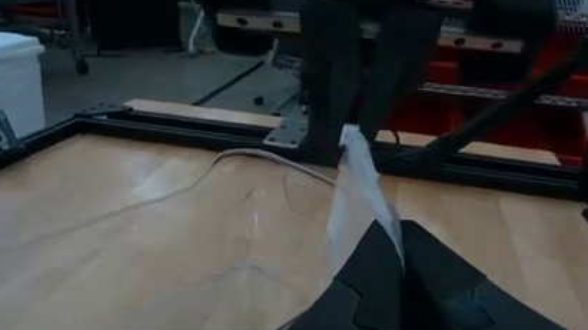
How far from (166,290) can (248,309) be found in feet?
0.236

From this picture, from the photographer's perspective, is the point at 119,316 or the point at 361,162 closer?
the point at 361,162

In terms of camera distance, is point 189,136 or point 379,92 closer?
point 379,92

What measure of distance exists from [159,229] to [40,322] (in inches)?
5.54

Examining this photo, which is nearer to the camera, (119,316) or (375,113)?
(375,113)

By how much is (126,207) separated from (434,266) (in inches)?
19.30

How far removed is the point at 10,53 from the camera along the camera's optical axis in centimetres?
207.8

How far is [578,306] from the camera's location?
378mm

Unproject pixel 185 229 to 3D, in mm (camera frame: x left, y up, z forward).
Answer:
(108, -65, 485)

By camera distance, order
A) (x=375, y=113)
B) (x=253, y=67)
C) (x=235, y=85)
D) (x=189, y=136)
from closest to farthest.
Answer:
(x=375, y=113), (x=189, y=136), (x=235, y=85), (x=253, y=67)

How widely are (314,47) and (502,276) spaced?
311 mm

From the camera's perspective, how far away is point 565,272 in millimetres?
424

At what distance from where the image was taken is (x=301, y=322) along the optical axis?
6.2cm

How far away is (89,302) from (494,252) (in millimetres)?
371

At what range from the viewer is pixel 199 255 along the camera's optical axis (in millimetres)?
446

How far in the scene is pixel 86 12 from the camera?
14.354ft

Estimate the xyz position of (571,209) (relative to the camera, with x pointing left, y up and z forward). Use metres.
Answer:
(-0.348, -0.056, 0.542)

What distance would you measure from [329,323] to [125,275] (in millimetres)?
392

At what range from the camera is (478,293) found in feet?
0.217

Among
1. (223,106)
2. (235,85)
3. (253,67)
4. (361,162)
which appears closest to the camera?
(361,162)

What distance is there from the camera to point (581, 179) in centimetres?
55.6

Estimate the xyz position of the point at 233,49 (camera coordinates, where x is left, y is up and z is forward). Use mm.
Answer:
(34, 68, 278)

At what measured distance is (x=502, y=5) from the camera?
0.707 feet
